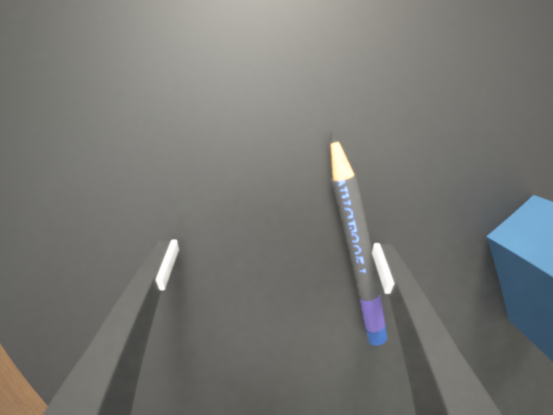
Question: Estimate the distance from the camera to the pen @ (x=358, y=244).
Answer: It's about 10.9 centimetres away.

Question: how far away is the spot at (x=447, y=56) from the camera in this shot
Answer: Roughly 9.9 centimetres.

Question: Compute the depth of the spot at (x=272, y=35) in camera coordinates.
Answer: Close to 9.6 centimetres.

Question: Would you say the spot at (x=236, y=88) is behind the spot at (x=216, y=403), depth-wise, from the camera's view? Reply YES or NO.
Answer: NO

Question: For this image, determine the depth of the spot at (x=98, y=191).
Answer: Roughly 10.8 centimetres from the viewpoint.

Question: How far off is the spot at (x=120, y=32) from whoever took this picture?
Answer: Somewhere near 9.2 centimetres.

